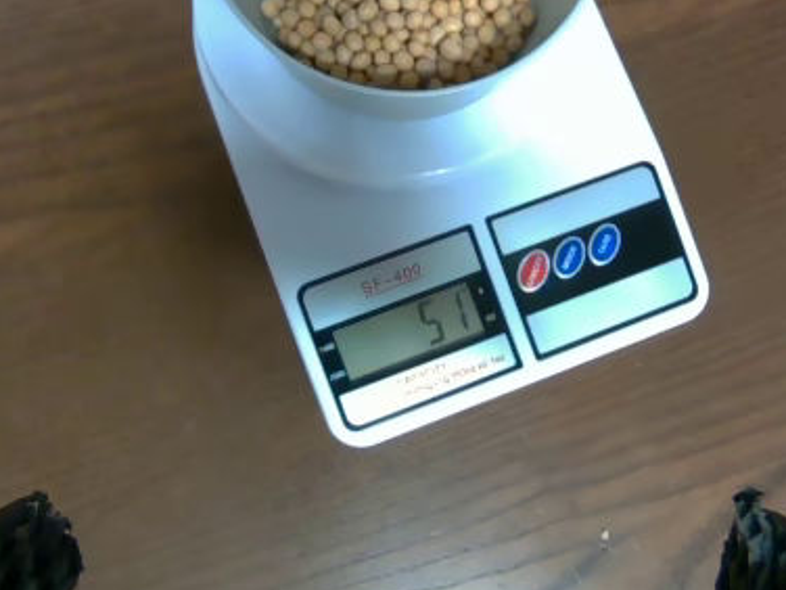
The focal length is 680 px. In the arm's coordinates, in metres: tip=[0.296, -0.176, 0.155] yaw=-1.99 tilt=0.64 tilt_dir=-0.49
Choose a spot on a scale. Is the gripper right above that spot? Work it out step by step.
Scale: at (440, 245)
Going straight down, the gripper lands at: (376, 475)
Offset right in the picture ≈ 0.022 m
Offset up in the picture ≈ 0.084 m
Picture right, in the arm's axes = (cos(yaw), sin(yaw)) = (cos(-1.99), sin(-1.99)) = (-0.407, -0.913)
Picture up, in the arm's axes = (-sin(yaw), cos(yaw)) = (0.913, -0.407)
Move = offset right · picture right + offset up · picture up = 0.022 · (-0.407, -0.913) + 0.084 · (0.913, -0.407) = (0.068, -0.054) m
New position = tip + move = (0.296, -0.176) + (0.068, -0.054) = (0.364, -0.230) m
Distance to move = √(0.068² + (-0.054)²) = 0.087 m
Lined up (within 0.02 m)? 0.087 ≥ 0.02, so no
